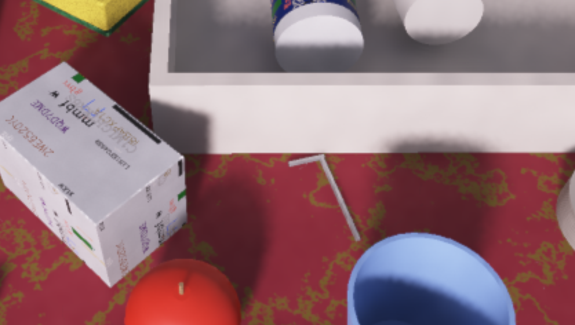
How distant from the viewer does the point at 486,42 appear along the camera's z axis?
62.5 centimetres

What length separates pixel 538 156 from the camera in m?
0.56

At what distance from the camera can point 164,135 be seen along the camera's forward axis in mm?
509

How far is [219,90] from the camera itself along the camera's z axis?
475 millimetres

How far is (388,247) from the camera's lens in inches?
15.78

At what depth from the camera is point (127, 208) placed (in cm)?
41.3

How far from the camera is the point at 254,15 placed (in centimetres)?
62.2

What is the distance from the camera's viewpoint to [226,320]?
39.7 centimetres

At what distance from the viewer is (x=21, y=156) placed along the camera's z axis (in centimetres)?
41.9
